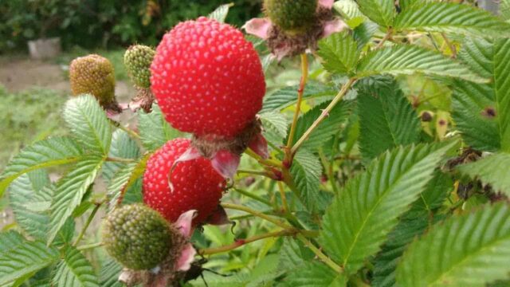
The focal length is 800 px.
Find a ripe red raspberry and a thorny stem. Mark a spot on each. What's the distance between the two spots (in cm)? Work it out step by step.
Ripe red raspberry: at (208, 79), depth ≈ 17.5 cm
Thorny stem: at (299, 100), depth ≈ 19.4 cm
Gap across the image ≈ 2.1 cm
Depth gap = 19.4 − 17.5 = 1.9 cm
Distance = √(gap across the image² + depth gap²) = √(2.1² + 1.9²) = 2.8 cm
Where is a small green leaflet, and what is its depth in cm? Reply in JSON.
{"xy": [376, 202], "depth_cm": 17.0}
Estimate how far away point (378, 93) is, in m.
0.215
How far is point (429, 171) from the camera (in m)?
0.164
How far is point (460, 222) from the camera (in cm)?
15.6
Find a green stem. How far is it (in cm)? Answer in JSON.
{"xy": [246, 241], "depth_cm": 19.7}
